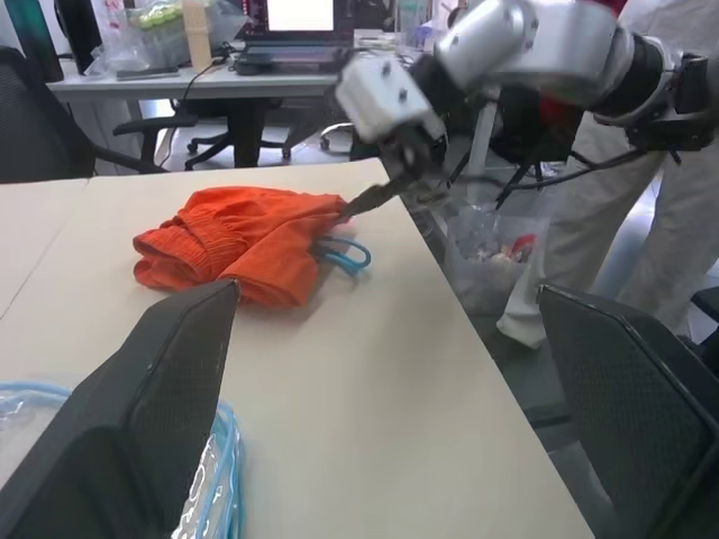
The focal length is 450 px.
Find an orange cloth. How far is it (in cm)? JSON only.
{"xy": [253, 235], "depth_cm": 42.9}
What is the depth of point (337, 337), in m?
0.368
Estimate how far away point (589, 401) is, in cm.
8.1
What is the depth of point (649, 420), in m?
0.067
